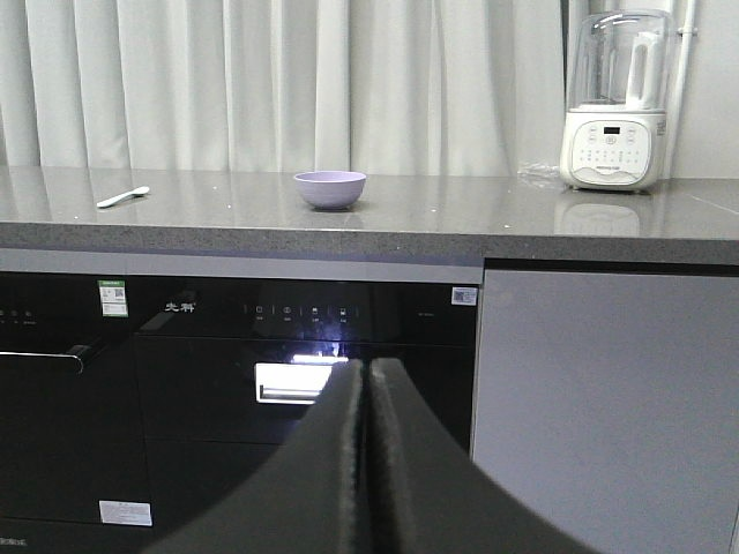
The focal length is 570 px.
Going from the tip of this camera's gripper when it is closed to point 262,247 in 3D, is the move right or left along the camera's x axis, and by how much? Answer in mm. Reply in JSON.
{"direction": "left", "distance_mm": 166}

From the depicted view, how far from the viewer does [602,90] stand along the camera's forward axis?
1.33 metres

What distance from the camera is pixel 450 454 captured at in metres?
0.09

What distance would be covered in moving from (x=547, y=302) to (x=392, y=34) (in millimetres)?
844

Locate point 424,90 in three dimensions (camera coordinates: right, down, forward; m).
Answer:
(0.139, -0.432, 1.466)

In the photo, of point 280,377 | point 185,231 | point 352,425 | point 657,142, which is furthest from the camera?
point 657,142

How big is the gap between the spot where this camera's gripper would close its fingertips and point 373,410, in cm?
3.4

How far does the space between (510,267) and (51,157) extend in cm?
133.8

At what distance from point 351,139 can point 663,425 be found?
36.62 inches

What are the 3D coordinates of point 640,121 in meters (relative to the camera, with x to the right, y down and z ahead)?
(0.544, -0.279, 1.167)

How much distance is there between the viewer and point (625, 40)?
1.23 metres

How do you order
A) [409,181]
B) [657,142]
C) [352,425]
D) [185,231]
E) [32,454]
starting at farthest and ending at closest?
1. [409,181]
2. [657,142]
3. [32,454]
4. [185,231]
5. [352,425]

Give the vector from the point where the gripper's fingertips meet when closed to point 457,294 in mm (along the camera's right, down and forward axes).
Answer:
(139, 25, 784)

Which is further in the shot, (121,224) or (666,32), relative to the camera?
(666,32)

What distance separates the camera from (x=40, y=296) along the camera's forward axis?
962 millimetres

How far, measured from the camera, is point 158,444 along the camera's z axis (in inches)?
40.08

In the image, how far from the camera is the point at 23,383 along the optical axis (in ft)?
3.41

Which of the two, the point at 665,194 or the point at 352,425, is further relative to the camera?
the point at 665,194

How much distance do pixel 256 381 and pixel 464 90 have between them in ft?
2.97

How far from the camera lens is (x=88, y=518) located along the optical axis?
1.07 m

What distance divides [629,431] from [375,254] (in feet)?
1.73

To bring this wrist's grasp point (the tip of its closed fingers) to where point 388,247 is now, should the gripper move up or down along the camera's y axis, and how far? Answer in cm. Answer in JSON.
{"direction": "up", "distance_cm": 4.9}

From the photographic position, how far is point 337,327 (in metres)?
0.94

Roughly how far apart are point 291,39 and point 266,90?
14.4 centimetres

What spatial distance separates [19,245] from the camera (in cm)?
95.9

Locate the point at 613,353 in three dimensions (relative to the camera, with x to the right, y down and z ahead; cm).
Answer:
(39.5, 15.2, 93.8)

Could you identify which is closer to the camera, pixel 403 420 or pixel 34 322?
pixel 403 420
